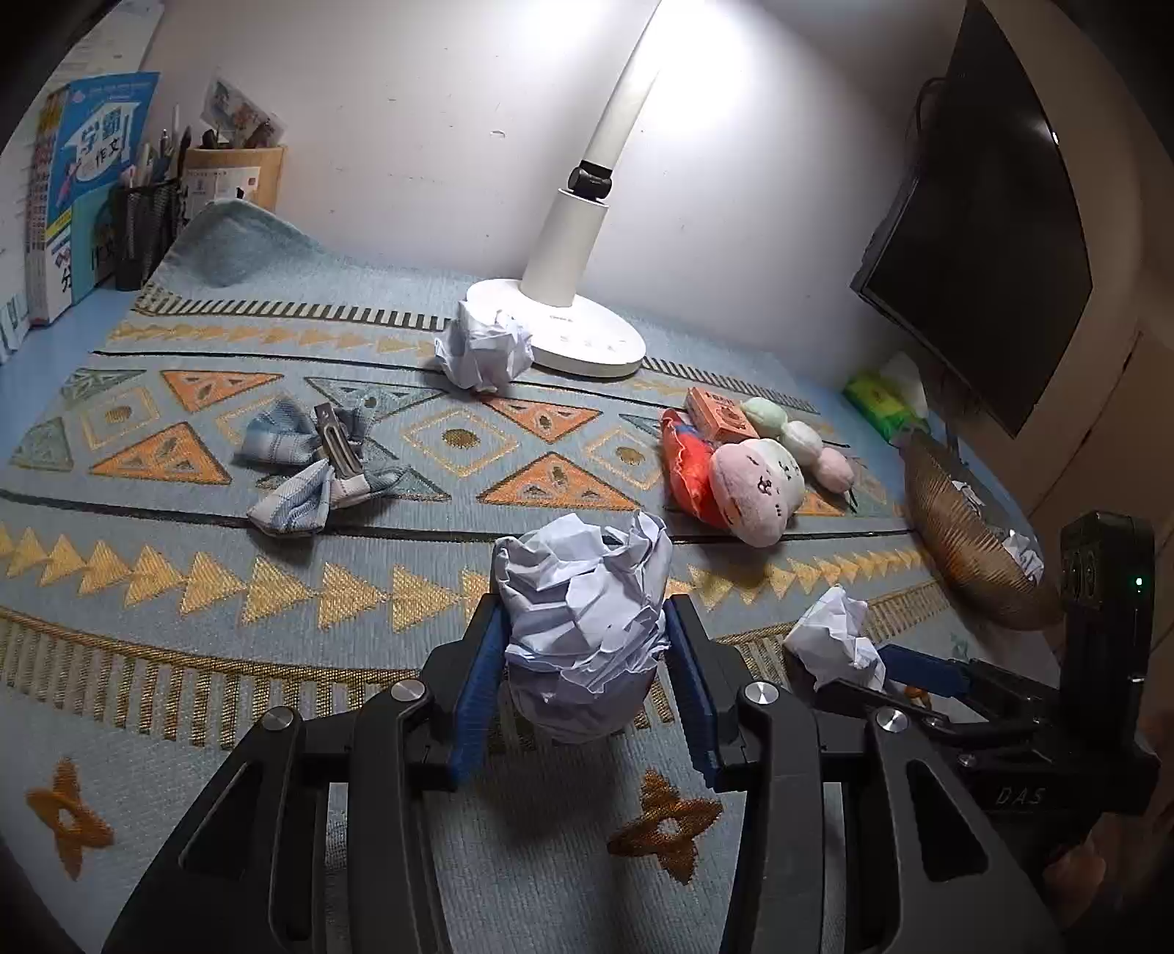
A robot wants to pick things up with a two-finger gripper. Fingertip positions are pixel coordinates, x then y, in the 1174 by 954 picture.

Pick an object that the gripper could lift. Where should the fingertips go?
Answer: [[269, 555], [371, 424]]

